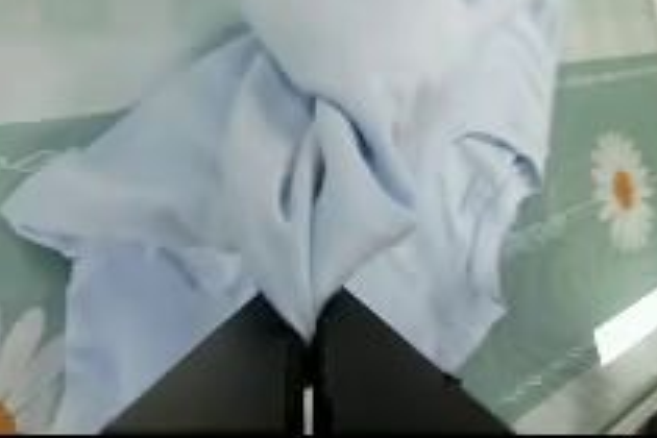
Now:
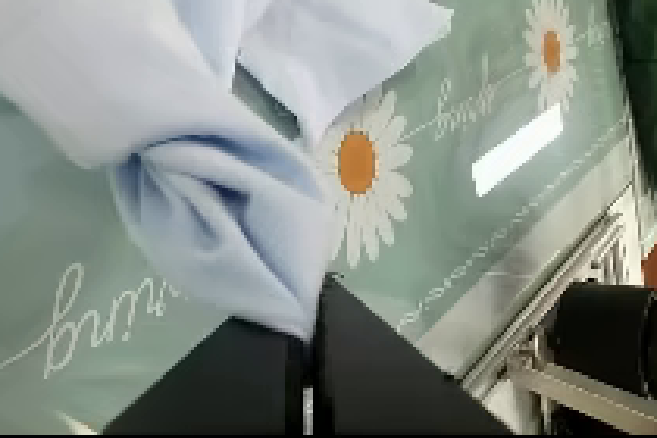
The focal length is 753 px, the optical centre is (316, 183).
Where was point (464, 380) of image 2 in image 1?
out of view
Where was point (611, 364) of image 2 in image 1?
out of view
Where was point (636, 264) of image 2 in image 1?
out of view
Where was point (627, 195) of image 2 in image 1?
out of view
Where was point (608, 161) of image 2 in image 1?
out of view
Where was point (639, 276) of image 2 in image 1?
out of view
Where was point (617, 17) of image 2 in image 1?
out of view
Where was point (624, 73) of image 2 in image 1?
out of view
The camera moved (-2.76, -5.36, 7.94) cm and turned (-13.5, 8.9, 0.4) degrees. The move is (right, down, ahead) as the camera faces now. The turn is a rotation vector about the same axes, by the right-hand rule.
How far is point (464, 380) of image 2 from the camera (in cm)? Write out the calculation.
In image 1: out of view, so can't triangulate
Depth ≈ 54.2 cm
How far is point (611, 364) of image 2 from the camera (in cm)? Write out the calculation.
In image 1: out of view, so can't triangulate
Depth ≈ 59.0 cm
